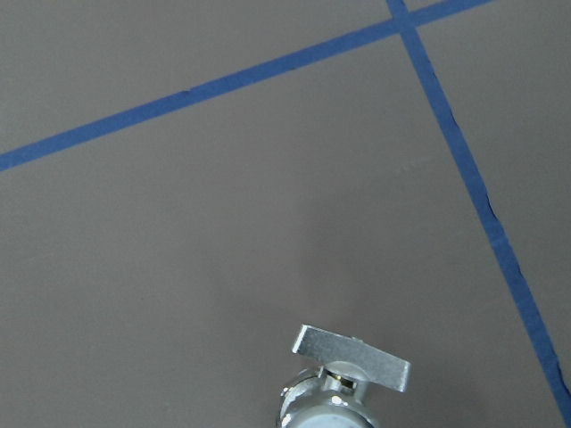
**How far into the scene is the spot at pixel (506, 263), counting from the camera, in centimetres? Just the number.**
22.6

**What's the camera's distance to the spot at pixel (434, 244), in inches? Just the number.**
8.9

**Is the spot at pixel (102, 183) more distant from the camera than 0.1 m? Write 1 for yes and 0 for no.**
1

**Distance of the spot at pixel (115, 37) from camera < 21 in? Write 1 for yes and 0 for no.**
1

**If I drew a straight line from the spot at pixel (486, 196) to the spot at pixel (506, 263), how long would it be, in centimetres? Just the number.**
3.8

